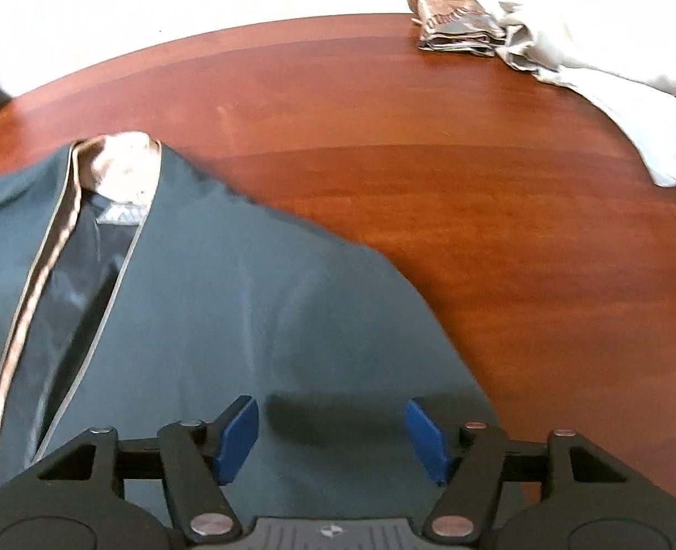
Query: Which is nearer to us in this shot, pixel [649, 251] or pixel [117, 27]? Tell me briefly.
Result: The closer one is pixel [649, 251].
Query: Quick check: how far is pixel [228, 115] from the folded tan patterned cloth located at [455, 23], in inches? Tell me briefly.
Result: It's about 12.5 in.
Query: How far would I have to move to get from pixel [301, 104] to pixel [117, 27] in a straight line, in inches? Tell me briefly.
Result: Roughly 16.2 in.
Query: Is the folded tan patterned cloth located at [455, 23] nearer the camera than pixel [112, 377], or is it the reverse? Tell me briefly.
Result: Pixel [112, 377] is in front.
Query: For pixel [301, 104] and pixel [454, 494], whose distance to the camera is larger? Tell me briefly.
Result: The more distant is pixel [301, 104].
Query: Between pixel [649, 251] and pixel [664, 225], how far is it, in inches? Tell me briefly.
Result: Roughly 2.0 in in a straight line.
